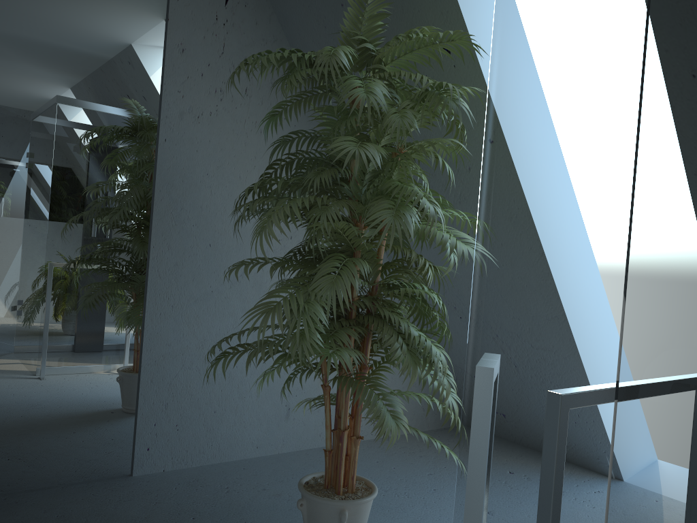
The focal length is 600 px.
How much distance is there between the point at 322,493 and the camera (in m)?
2.10

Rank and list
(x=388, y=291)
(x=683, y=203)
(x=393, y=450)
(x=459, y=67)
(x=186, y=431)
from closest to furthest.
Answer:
(x=683, y=203) → (x=388, y=291) → (x=459, y=67) → (x=186, y=431) → (x=393, y=450)

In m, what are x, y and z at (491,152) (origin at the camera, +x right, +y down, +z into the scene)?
(0.11, -0.09, 0.48)

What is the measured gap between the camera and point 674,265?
436 millimetres

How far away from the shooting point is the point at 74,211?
2.56 meters

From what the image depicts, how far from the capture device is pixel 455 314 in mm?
3449

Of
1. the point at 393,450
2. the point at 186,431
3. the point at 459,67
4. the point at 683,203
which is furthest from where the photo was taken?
the point at 393,450

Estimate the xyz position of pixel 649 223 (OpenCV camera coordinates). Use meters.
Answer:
(0.22, -0.03, 0.44)

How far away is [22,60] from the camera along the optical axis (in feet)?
7.91

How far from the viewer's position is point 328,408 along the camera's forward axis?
212 centimetres

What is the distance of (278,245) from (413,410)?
56.9 inches

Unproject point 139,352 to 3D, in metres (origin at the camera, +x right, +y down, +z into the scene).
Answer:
(-0.95, 0.41, 2.76)

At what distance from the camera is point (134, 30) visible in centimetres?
267

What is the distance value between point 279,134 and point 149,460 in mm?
1706

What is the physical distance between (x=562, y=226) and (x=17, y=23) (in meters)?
2.60

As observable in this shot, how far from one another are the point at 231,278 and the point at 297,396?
2.51 feet

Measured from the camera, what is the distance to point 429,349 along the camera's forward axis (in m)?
1.90

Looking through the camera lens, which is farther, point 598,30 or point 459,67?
point 459,67

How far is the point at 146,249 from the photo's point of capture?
9.02 ft

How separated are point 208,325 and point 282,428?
73 centimetres

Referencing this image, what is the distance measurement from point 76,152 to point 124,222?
349 mm

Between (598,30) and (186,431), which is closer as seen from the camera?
(598,30)

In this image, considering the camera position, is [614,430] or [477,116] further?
[477,116]
